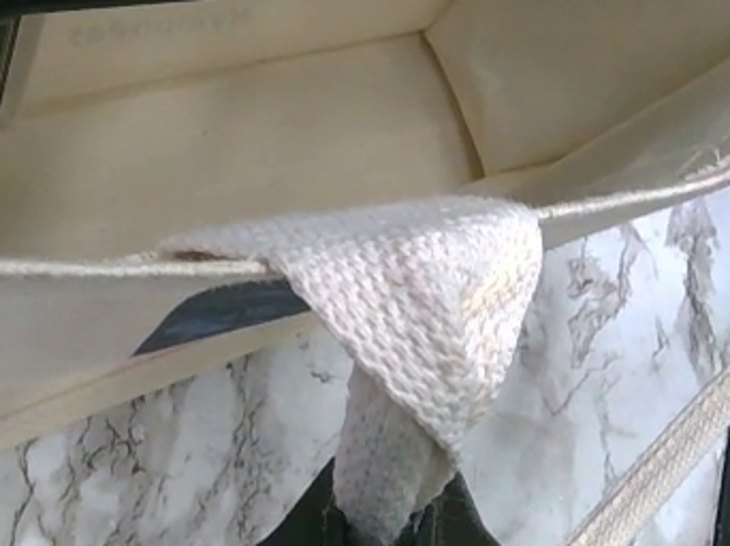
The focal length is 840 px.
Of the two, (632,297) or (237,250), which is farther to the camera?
(632,297)

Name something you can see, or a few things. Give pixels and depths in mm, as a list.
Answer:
- woven handle strap [423, 308]: 94 mm

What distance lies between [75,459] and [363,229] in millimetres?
287

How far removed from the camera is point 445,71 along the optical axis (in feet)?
1.459

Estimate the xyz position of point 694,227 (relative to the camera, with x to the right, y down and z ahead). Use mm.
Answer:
(212, -30, 530)

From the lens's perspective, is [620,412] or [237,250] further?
[620,412]

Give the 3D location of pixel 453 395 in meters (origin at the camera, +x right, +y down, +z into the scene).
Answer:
(0.010, 0.014, 0.095)

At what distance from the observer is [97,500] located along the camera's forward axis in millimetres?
343

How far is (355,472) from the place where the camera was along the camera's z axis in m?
0.107

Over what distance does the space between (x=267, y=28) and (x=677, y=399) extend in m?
0.304

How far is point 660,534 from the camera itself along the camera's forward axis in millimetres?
440

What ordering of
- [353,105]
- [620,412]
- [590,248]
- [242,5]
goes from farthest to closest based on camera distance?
[590,248] → [620,412] → [353,105] → [242,5]

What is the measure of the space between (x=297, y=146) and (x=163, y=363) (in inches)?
4.82

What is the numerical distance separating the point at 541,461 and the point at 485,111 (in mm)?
181

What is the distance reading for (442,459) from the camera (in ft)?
0.333

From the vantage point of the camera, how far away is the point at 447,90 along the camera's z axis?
0.445 m

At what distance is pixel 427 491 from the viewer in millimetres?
105

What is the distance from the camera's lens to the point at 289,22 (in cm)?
38.2
